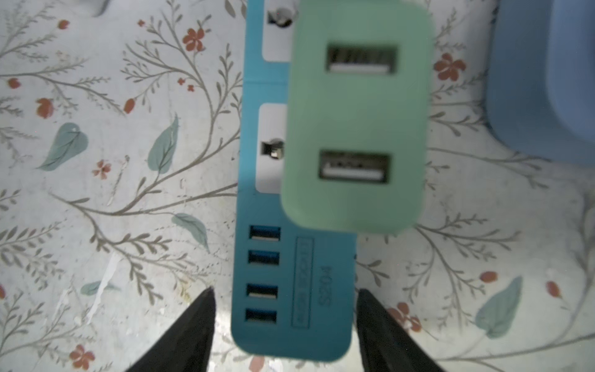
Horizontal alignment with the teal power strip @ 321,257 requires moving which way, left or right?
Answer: Right, I think.
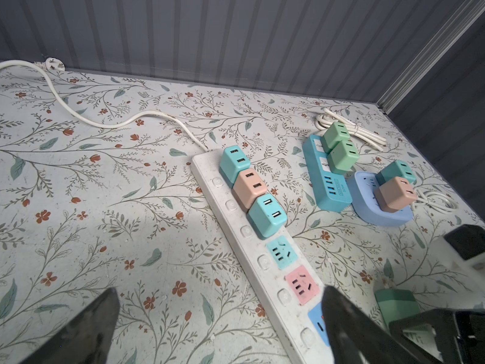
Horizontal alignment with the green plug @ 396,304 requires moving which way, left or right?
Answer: Right, I think.
